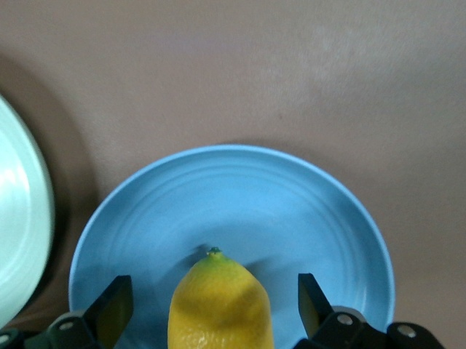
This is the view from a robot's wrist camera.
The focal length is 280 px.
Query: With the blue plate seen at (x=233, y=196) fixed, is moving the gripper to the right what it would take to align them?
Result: yes
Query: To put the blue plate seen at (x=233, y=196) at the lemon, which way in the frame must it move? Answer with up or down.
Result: down
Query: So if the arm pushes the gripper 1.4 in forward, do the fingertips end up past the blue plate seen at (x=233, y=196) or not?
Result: yes
